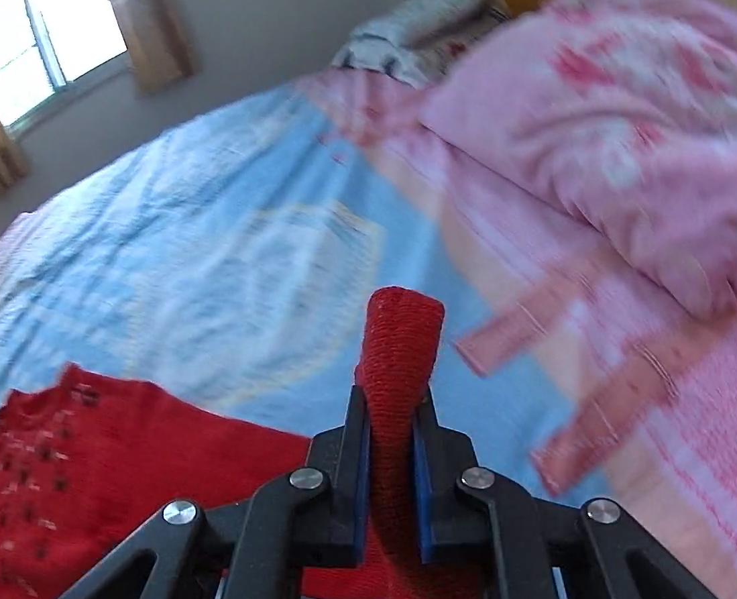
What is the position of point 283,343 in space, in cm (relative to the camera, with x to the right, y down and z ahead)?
(-8.0, 4.1, 38.3)

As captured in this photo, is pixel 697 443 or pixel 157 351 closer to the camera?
pixel 697 443

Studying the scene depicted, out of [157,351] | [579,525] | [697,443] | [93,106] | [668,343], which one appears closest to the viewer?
[579,525]

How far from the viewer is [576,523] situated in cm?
6.4

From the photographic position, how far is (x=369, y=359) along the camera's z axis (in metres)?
0.12

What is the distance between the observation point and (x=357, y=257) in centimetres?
44.8

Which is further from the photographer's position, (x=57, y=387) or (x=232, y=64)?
(x=232, y=64)

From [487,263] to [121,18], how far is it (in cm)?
207.4

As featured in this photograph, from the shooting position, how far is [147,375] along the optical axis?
39.3 cm

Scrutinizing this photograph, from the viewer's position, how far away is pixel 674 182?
0.28 metres

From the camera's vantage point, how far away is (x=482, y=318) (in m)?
0.35

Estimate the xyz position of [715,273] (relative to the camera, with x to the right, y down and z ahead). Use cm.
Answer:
(27.9, -1.9, 24.6)

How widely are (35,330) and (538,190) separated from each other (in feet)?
2.57

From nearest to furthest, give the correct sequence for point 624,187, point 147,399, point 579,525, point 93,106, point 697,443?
point 579,525 → point 697,443 → point 624,187 → point 147,399 → point 93,106

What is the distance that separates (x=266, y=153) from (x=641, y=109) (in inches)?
25.56

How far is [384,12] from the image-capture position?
62.86 inches

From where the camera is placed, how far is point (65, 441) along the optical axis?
340 mm

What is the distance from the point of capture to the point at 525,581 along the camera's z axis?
49 millimetres

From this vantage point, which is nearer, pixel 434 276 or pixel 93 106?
pixel 434 276

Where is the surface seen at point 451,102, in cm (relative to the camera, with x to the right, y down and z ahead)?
(12.7, -30.5, 57.9)

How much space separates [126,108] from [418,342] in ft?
7.42

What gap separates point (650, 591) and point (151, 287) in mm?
584

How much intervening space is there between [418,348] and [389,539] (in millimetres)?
54
